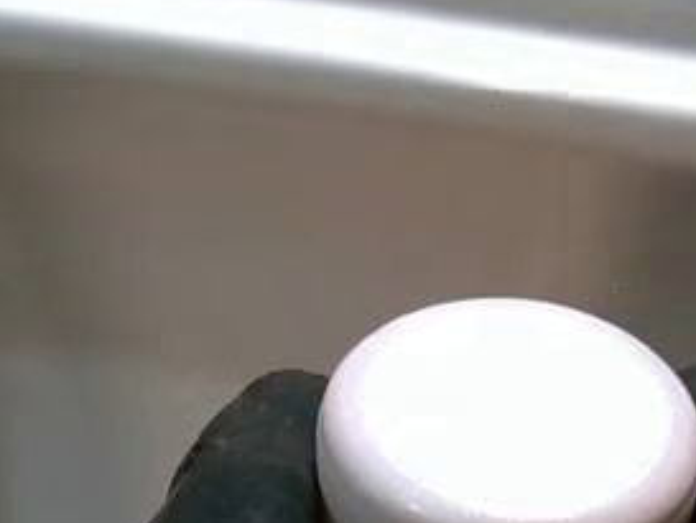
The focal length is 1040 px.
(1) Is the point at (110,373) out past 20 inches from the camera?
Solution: No.
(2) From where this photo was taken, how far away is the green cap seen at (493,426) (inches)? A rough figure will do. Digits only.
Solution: Not visible.
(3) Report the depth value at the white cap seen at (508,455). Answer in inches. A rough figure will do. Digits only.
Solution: 3
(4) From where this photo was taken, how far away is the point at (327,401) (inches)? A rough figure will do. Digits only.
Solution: 3
